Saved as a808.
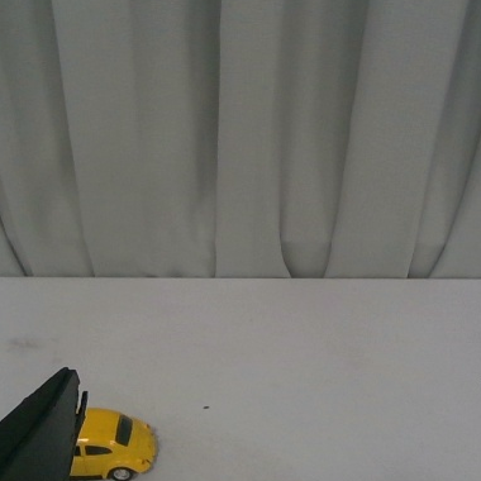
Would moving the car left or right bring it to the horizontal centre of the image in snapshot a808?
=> right
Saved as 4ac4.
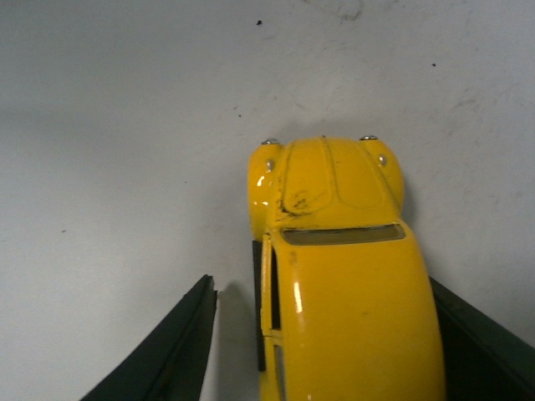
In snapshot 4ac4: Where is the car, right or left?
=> right
